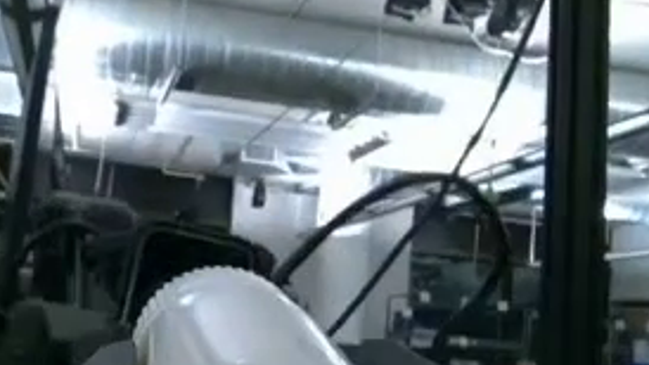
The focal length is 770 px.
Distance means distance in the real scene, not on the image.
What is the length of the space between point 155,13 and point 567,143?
382.6cm

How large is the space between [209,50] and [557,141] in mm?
3783

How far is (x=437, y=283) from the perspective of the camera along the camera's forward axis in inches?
206.17

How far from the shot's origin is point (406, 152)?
5.425 m

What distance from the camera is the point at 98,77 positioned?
4430 millimetres

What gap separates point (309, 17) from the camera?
4.429 metres

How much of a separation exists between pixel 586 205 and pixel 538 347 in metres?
0.113

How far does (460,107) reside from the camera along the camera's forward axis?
4684 millimetres

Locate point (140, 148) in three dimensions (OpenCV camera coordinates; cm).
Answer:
(-133.7, -25.1, 545.2)

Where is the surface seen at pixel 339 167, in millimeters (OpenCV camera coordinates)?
(82, -105, 5653)

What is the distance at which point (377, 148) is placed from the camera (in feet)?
18.079

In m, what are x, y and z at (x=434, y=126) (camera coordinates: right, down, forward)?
(0.668, -0.347, 5.142)

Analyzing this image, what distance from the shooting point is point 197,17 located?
4.257 metres

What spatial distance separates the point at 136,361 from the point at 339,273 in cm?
558.7

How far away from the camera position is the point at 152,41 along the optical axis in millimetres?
4164

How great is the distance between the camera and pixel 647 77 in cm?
484.1
